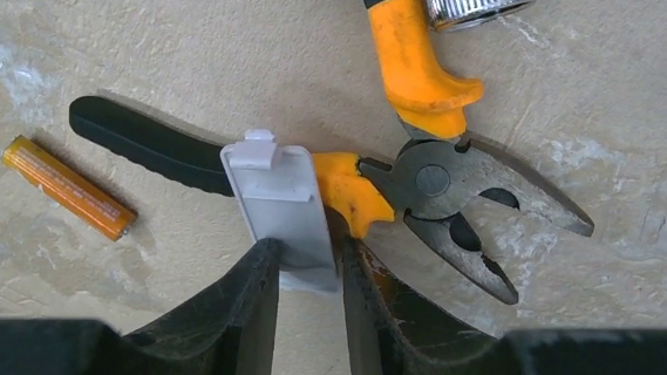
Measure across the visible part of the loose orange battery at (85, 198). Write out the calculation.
Real span ≈ 4.3 cm
Opposite edges: (9, 145), (127, 228)
Span in pixels = √((127 − 9)² + (228 − 145)²) = 144 px
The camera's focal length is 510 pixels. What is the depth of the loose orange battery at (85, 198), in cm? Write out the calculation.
Depth = focal length × real span ÷ span in pixels = 510 × 4.3 ÷ 144 = 15.2 cm
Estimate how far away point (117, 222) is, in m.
0.15
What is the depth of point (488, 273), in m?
0.14
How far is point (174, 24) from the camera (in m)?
0.14
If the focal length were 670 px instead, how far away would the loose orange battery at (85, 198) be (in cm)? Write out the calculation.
Depth = focal length × real span ÷ span in pixels = 670 × 4.3 ÷ 144 = 20.0 cm
